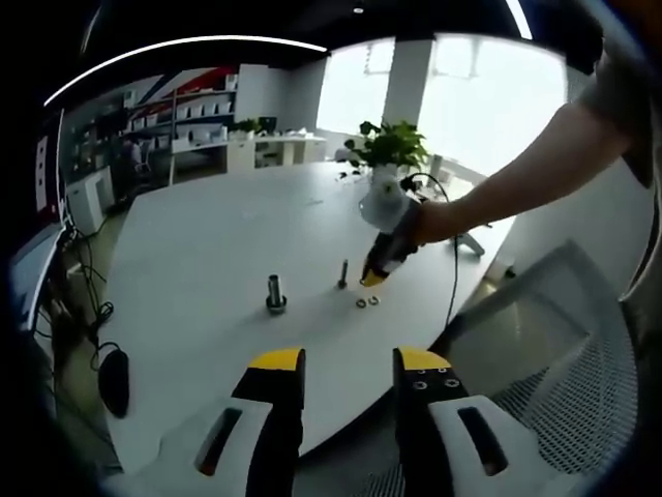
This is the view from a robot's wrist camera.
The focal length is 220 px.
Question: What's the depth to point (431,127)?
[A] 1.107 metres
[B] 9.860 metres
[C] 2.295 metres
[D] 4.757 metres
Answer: [C] 2.295 metres

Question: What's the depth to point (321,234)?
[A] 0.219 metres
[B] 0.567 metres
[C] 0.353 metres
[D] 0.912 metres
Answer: [B] 0.567 metres

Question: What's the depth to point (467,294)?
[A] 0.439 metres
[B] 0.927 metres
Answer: [A] 0.439 metres

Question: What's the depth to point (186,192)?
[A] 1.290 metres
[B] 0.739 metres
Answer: [B] 0.739 metres

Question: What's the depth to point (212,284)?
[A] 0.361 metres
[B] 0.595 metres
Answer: [A] 0.361 metres

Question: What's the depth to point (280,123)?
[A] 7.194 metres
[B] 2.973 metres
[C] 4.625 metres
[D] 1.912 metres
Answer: [C] 4.625 metres

